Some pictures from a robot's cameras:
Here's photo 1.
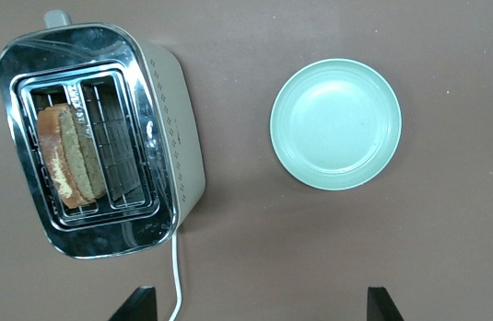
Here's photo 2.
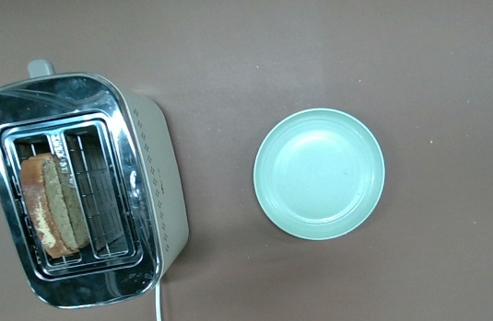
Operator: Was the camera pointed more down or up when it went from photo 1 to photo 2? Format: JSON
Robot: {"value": "up"}
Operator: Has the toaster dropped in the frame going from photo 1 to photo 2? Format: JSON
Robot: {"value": "yes"}
